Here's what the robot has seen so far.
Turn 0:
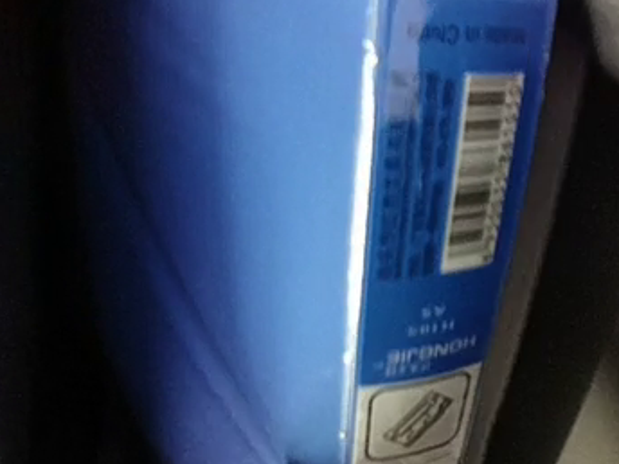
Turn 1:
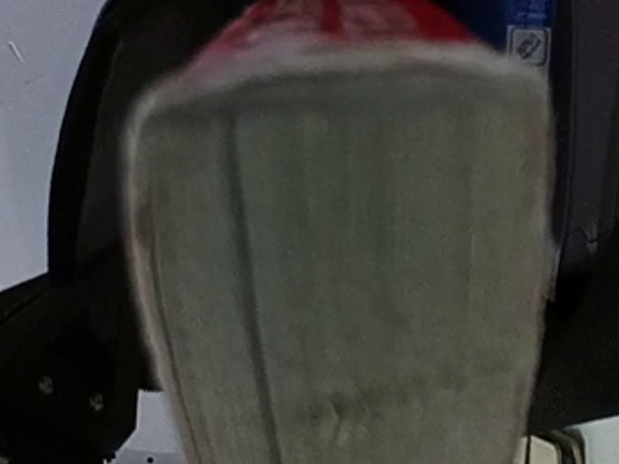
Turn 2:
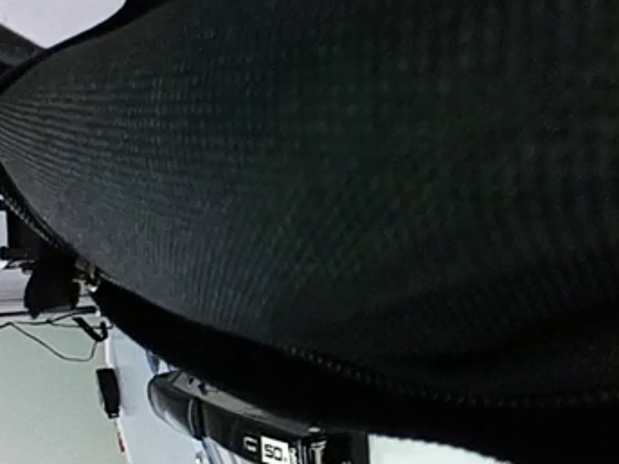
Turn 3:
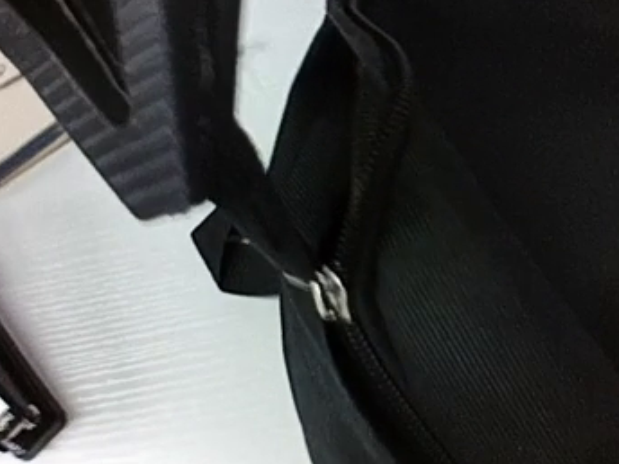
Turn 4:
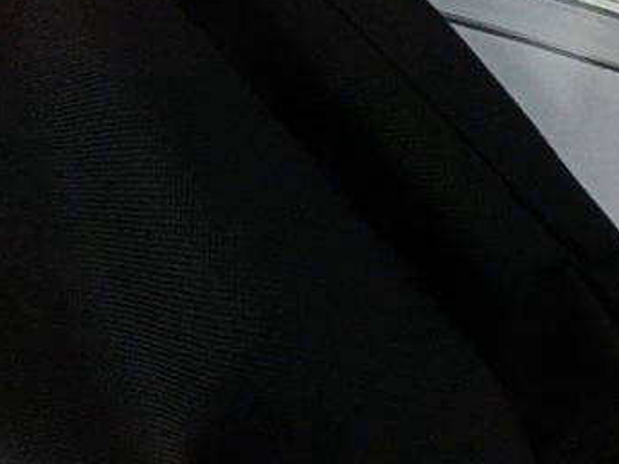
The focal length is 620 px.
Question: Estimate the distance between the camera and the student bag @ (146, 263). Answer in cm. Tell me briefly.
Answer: Maybe 11.1cm.

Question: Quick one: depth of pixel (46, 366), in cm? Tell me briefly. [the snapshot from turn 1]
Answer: Around 21.2cm.

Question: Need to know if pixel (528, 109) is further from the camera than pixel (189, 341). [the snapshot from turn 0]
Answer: No.

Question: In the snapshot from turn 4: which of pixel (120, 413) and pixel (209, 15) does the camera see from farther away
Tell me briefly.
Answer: Pixel (209, 15) sits farther back.

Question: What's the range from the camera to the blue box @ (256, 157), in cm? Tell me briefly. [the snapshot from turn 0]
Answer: The camera is 7.6cm from the blue box @ (256, 157).

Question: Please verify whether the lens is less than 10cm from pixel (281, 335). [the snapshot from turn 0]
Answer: Yes.

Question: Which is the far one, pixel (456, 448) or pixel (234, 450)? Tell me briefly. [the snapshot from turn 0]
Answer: Pixel (234, 450) is farther.

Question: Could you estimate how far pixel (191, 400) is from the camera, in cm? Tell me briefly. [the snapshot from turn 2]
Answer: 32.4cm from the camera.

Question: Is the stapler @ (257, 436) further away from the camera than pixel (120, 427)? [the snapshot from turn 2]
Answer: No.

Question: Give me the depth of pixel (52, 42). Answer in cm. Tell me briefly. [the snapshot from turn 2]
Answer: Close to 68.4cm.

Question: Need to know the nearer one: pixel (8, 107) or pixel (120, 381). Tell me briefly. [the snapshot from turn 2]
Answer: Pixel (8, 107) is in front.

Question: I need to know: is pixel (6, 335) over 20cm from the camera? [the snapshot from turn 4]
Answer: No.

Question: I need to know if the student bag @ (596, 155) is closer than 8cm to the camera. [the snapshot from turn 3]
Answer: No.

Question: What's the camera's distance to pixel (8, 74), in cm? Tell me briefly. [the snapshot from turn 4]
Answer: Maybe 13.2cm.

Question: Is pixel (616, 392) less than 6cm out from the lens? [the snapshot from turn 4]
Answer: No.

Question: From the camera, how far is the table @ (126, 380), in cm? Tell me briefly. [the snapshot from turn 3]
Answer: Maybe 26.9cm.

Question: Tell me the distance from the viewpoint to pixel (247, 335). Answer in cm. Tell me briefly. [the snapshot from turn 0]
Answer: It's about 8.9cm away.

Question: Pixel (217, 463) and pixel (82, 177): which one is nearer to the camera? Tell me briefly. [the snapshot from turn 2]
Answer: Pixel (82, 177) is closer.

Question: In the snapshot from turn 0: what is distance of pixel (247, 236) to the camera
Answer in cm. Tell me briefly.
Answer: Depth: 8.2cm.

